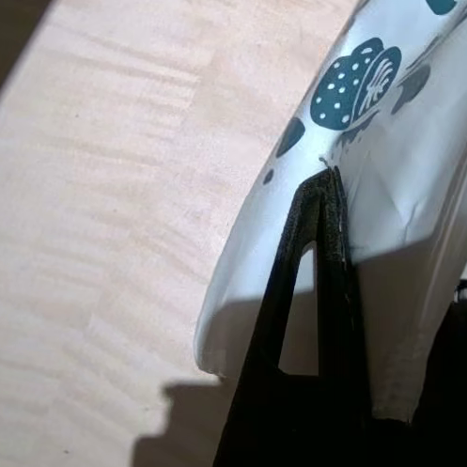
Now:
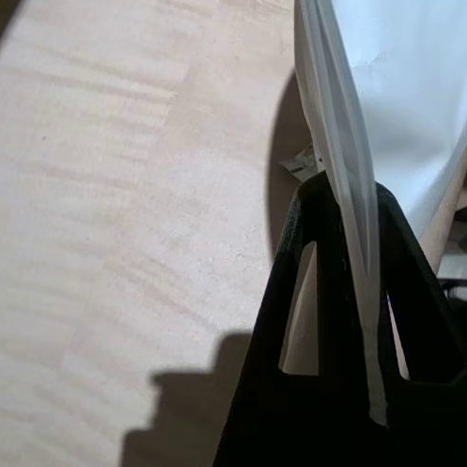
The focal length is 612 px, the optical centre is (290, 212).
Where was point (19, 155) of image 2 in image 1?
[53, 131]
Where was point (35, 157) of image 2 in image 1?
[68, 133]
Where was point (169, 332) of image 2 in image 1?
[189, 299]
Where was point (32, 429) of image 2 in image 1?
[59, 385]
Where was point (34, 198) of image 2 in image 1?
[66, 171]
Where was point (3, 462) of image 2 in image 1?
[31, 414]
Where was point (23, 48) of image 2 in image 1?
[60, 32]
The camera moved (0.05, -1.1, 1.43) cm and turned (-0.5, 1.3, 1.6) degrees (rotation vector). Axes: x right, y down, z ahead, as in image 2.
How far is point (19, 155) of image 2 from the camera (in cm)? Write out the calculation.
In image 1: (53, 131)
Lens distortion: small
Corrected for the turn = (53, 131) rotated by (0.5, -1.3, -1.6) degrees = (34, 132)
Disparity in y = 132 − 155 = -23 px
Pixels from centre = 132 − 212 = -80 px
Depth = (focal length × move down − pixels from centre × move ahead) / disparity = (612 × (-1.1) − (-80) × 1.43) / (-23) = (-673.2 − (-114.4)) / (-23) = -558.8 / (-23) = 24.3 cm
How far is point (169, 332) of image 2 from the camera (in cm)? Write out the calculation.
In image 1: (189, 299)
Lens distortion: small
Corrected for the turn = (189, 299) rotated by (0.5, -1.3, -1.6) degrees = (177, 297)
Disparity in y = 297 − 332 = -35 px
Pixels from centre = 297 − 212 = 85 px
Depth = (focal length × move down − pixels from centre × move ahead) / disparity = (612 × (-1.1) − 85 × 1.43) / (-35) = (-673.2 − 121.55) / (-35) = -794.75 / (-35) = 22.7 cm
